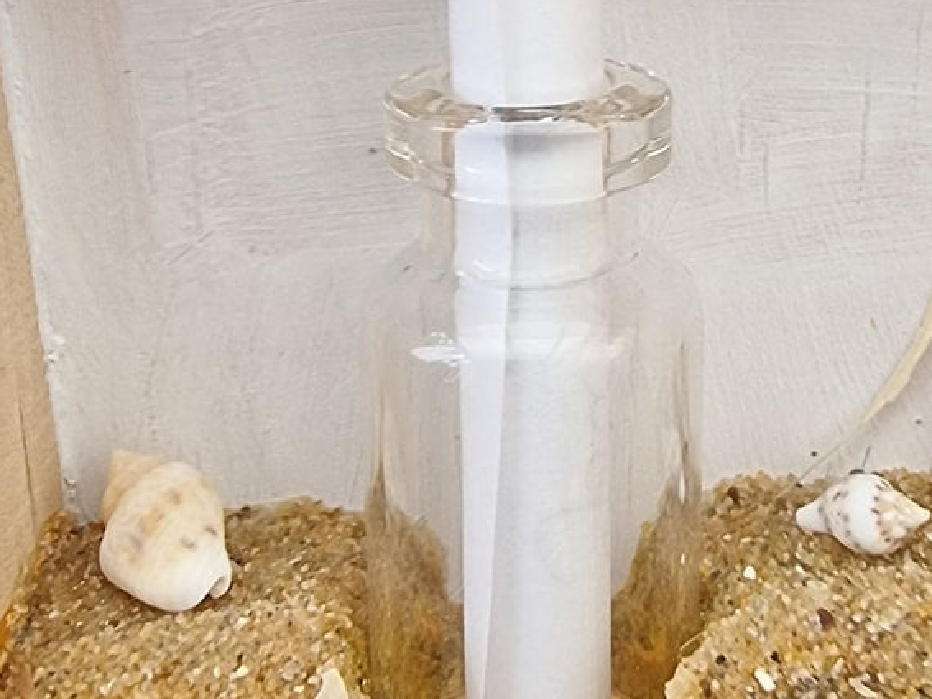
Input: Checking: how far is the rolled paper in vial at (528, 287) from my camera right now?
1) 84.2 centimeters 2) 47.3 centimeters 3) 15.0 centimeters 4) 26.6 centimeters
Output: 3)
Input: please estimate depth for the spot at pixel (909, 45)
1) 8.3 centimeters 2) 31.4 centimeters 3) 61.1 centimeters 4) 16.1 centimeters
Output: 4)
Input: Estimate the camera's range to the glass vial lip at (452, 115).
1) 15.0 centimeters 2) 92.6 centimeters 3) 27.5 centimeters 4) 50.4 centimeters
Output: 1)
Input: does the spot at pixel (349, 560) sit further than 30 centimeters away from the lens
1) Yes 2) No
Output: 2)
Input: From where this photo was taken, how far away is the spot at pixel (329, 334)?
1) 29.6 centimeters 2) 16.6 centimeters 3) 9.2 centimeters
Output: 2)
Input: If I'm looking through this camera, how far away is the spot at pixel (753, 658)?
1) 8.1 centimeters 2) 49.8 centimeters 3) 27.2 centimeters 4) 14.9 centimeters
Output: 4)
Input: If you stretched a string from the spot at pixel (329, 334) straight to the spot at pixel (753, 658), how long would it be?
1) 3.4 centimeters 2) 16.0 centimeters 3) 7.4 centimeters
Output: 1)
